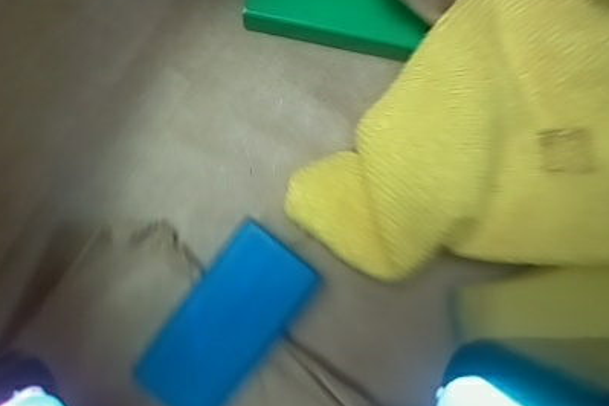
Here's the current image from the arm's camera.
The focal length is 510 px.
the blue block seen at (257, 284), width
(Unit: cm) It measures about 3.0 cm.
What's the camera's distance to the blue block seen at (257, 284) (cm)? That's 15.5 cm.
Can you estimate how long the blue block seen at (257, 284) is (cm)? It measures roughly 6.2 cm.
